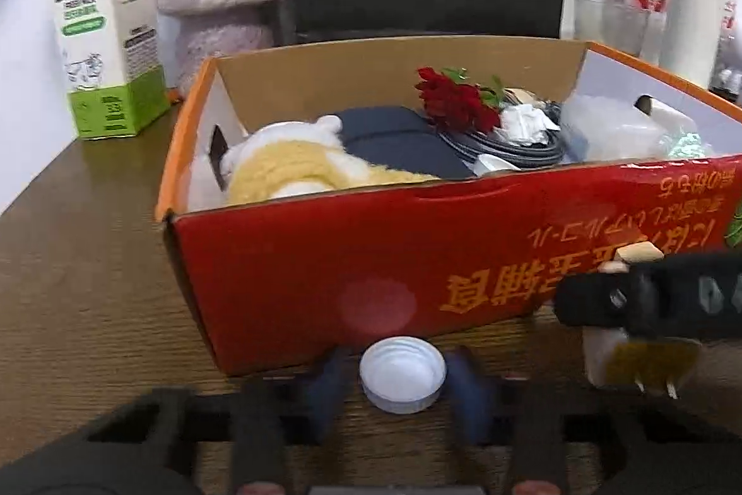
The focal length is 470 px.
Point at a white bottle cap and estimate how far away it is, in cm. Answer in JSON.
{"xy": [403, 374], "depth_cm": 15.0}
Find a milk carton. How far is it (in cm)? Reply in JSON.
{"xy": [102, 14], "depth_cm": 29.3}
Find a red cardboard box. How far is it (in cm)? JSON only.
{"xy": [342, 273], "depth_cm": 14.8}
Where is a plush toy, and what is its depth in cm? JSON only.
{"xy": [291, 166], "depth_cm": 15.9}
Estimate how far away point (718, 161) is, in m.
0.177
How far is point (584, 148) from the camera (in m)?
0.284
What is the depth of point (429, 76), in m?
0.285
